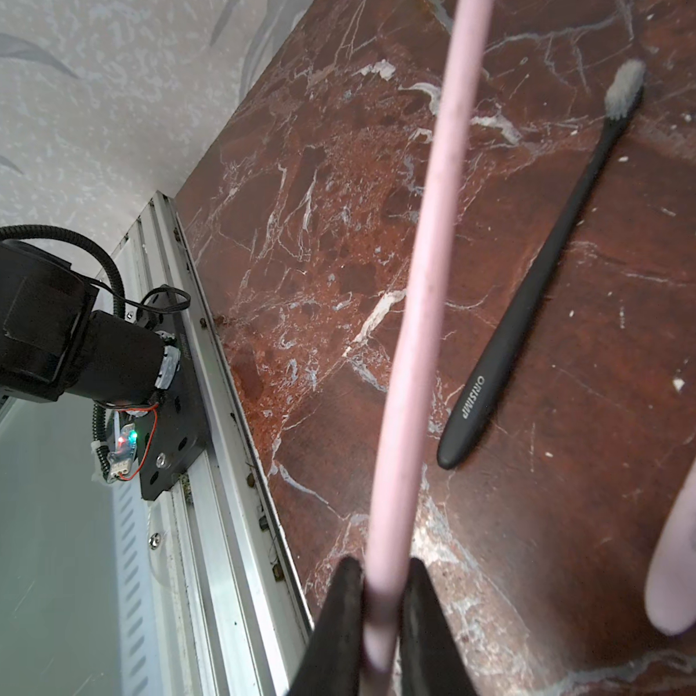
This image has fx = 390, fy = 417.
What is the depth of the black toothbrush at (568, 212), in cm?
15.8
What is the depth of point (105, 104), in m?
0.468
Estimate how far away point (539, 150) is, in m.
0.202
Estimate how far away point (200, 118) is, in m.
0.518
